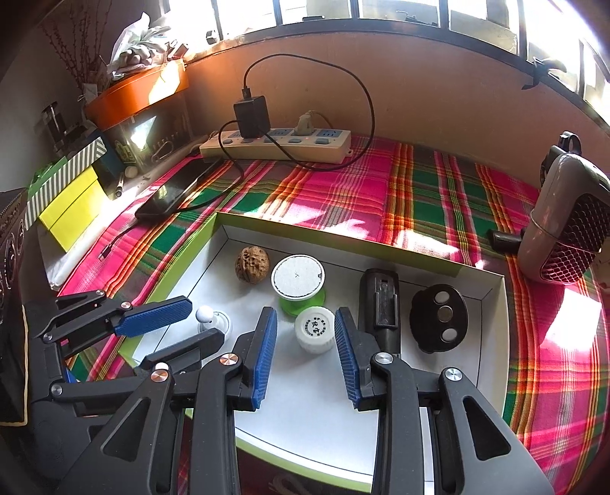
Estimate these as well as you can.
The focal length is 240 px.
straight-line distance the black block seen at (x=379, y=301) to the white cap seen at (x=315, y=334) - 2in
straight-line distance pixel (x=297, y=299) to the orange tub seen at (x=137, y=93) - 18in
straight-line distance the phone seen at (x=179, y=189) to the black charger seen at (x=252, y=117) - 6in
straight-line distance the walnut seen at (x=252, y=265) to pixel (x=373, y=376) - 5in
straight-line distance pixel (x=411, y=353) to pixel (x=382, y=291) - 2in
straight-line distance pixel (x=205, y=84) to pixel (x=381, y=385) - 23in
